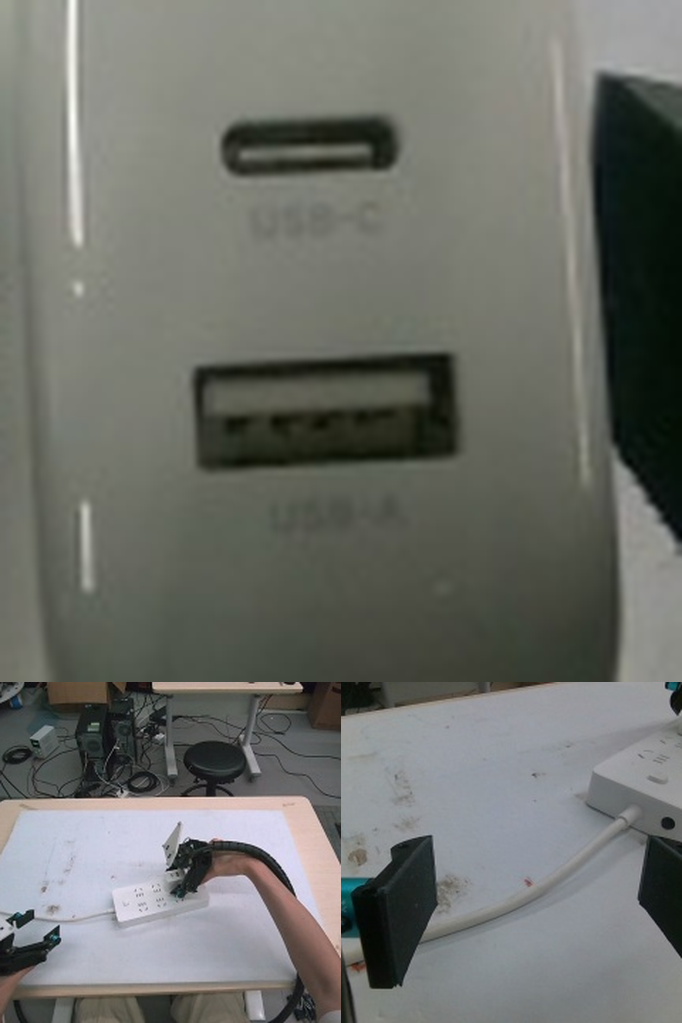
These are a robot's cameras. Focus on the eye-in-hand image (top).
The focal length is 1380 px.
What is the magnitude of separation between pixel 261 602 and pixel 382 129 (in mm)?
27

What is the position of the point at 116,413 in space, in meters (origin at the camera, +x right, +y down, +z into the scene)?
(-0.012, 0.004, 0.075)

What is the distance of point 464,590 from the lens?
78 millimetres

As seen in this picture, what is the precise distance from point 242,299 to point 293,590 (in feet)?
0.053

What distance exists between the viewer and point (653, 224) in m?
0.092

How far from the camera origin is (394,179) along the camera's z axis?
77 millimetres

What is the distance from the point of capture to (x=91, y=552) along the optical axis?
75 millimetres

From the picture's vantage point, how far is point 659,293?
0.300ft

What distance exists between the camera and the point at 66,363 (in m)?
0.075

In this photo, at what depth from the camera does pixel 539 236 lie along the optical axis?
78 millimetres

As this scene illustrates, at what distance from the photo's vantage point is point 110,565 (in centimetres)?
7.5

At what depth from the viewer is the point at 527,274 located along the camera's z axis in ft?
0.256

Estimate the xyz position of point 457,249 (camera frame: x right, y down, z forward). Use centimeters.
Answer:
(0.6, -0.5, 7.7)

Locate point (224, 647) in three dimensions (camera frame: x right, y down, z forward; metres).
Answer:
(-0.007, 0.017, 0.075)
